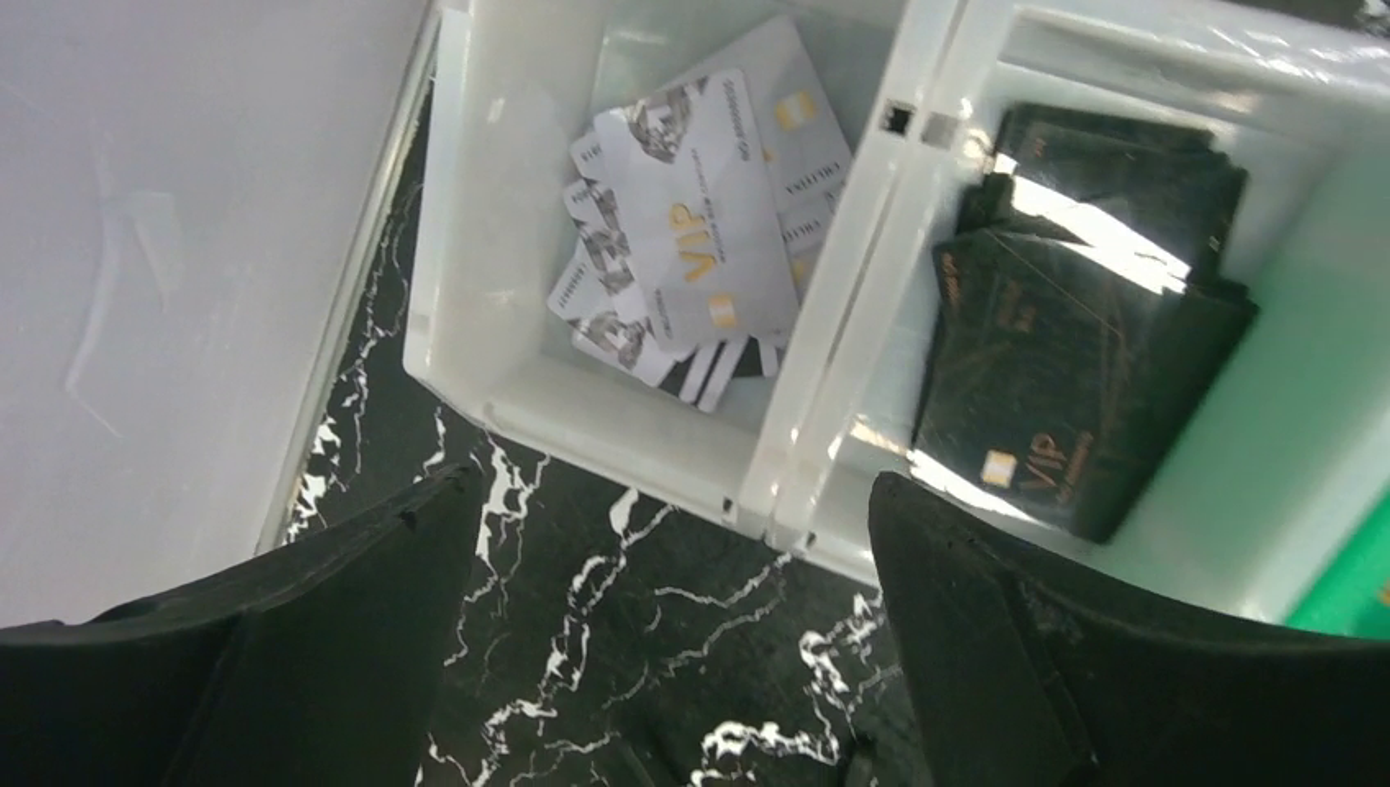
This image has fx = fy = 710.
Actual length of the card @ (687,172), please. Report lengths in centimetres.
about 8.6 centimetres
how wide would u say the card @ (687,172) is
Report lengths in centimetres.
about 5.3 centimetres
